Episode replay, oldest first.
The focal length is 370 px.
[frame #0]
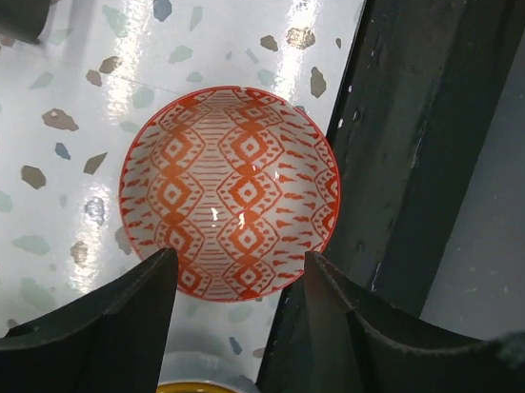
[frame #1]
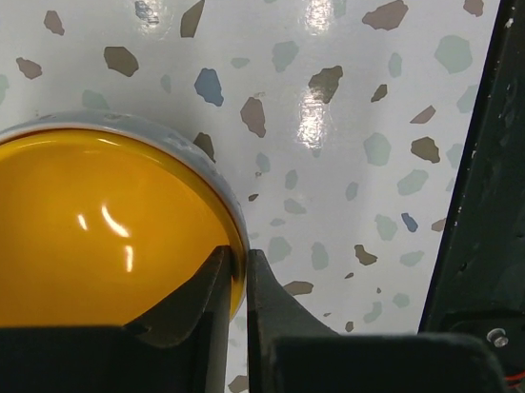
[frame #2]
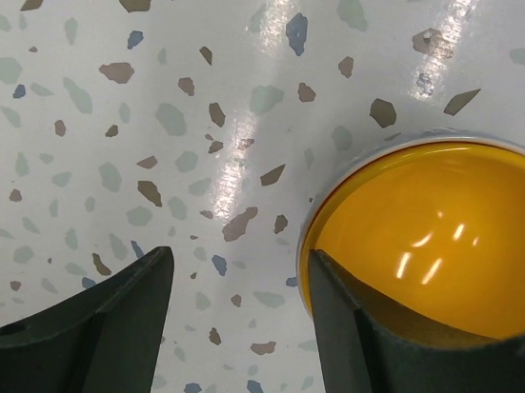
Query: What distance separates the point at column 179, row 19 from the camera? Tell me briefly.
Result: 19.5 centimeters from the camera.
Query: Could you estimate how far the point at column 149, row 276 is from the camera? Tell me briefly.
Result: That's 11.5 centimeters.
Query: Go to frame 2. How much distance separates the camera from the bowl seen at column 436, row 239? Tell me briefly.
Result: Maybe 16.8 centimeters.
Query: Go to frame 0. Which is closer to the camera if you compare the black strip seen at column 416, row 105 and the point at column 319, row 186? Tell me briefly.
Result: Going with the point at column 319, row 186.
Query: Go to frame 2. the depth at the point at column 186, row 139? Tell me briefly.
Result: The point at column 186, row 139 sits about 21.9 centimeters away.
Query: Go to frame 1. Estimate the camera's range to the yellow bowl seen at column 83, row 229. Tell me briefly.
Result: It's about 15.9 centimeters away.
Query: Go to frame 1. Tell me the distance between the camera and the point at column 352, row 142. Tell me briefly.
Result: 19.7 centimeters from the camera.
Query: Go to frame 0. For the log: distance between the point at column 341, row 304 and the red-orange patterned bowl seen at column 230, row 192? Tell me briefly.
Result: Close to 16.2 centimeters.
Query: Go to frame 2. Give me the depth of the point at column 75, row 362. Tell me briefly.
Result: It's about 6.9 centimeters away.
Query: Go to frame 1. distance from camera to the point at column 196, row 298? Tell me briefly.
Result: Maybe 9.2 centimeters.
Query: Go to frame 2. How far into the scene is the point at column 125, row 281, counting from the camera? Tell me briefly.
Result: Maybe 10.4 centimeters.
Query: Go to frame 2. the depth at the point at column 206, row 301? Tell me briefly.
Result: Looks like 26.0 centimeters.
